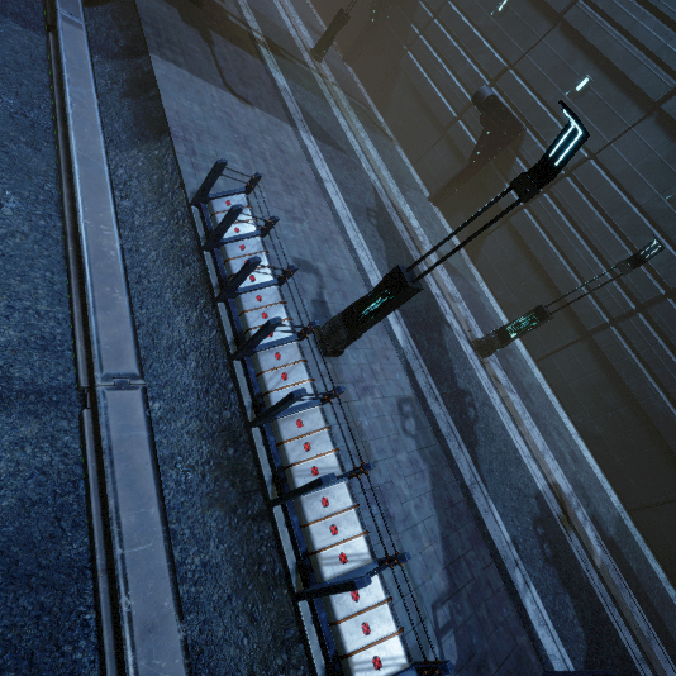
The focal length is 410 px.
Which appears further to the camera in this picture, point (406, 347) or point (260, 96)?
point (260, 96)

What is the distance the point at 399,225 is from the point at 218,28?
9.89 meters

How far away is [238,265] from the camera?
299 inches

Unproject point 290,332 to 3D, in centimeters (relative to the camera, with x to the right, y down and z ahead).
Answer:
(-81, -11, 672)

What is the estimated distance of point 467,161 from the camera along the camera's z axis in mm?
18875

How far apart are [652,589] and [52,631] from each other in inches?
637

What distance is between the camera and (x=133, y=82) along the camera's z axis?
9922 mm

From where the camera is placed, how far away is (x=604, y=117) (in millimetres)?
16146

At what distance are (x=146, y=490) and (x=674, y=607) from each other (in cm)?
1679

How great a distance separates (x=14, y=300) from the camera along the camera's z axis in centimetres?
596

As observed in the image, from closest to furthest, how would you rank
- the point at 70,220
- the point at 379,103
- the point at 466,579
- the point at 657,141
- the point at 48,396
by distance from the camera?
1. the point at 48,396
2. the point at 70,220
3. the point at 466,579
4. the point at 657,141
5. the point at 379,103

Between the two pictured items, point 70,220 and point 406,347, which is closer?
point 70,220

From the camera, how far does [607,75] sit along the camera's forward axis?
634 inches

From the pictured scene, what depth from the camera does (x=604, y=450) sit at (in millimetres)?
16031

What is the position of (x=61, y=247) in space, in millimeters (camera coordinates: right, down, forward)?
(-4992, -1638, 6919)

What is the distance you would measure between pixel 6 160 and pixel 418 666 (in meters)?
10.4

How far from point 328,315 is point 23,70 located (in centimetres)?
881

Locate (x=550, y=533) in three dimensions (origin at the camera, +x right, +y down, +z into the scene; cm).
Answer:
(540, 498, 1103)

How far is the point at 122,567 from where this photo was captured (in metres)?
4.70

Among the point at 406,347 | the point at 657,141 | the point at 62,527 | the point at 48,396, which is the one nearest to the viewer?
the point at 62,527

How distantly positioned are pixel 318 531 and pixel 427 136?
21.2m

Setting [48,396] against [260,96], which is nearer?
[48,396]

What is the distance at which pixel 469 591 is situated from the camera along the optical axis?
7.91 m
